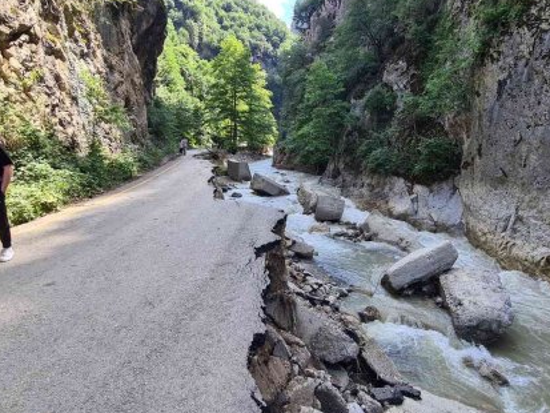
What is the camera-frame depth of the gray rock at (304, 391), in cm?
369.3
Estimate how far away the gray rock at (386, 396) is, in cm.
469.1
